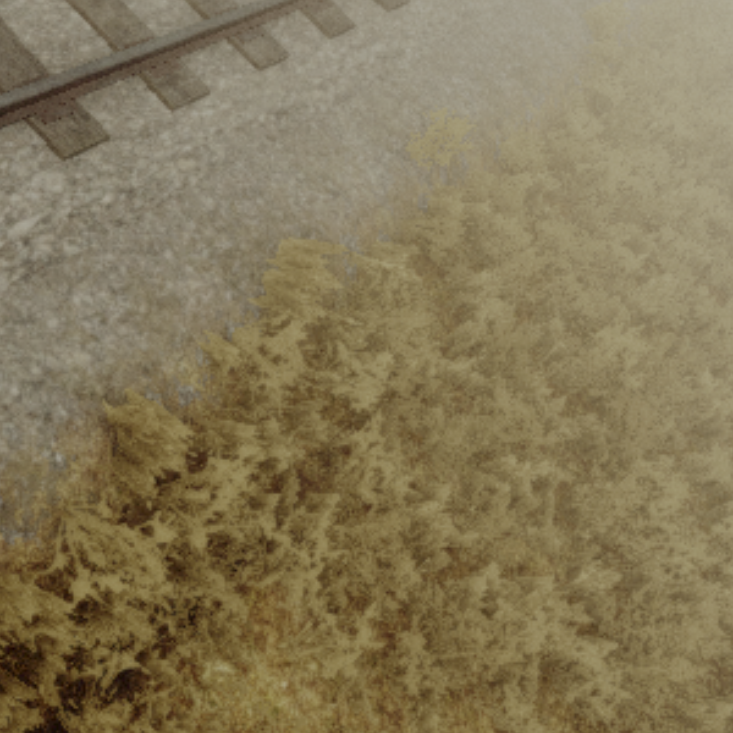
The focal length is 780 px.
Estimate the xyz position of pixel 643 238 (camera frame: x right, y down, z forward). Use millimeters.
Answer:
(2860, -1449, 8940)

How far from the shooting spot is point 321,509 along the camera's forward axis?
537 cm

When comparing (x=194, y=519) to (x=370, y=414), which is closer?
(x=194, y=519)

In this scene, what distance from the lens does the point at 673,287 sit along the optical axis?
8287 millimetres

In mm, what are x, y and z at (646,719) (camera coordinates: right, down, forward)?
(1607, 2051, 5767)

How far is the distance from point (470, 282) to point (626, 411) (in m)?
1.57

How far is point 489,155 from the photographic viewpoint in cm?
813

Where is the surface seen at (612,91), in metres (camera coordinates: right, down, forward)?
(2.95, -3.41, 9.84)

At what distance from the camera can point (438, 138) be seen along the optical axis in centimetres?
694

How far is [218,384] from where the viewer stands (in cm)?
534

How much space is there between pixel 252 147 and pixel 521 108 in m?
3.77

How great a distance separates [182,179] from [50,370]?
1.84 meters

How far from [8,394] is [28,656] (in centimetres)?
135

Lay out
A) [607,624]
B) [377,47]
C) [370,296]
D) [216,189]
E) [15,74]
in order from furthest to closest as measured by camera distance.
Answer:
[377,47], [370,296], [607,624], [216,189], [15,74]

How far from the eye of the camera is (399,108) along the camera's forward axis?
24.0 ft

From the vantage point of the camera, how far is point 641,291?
8.42m

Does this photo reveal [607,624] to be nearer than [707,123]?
Yes

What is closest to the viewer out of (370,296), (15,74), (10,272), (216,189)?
(10,272)

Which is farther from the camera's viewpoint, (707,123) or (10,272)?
(707,123)

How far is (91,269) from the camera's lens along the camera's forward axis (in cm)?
482

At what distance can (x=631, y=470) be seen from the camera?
7055 millimetres

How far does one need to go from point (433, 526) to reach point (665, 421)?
2474 millimetres

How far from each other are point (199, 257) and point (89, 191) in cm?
89
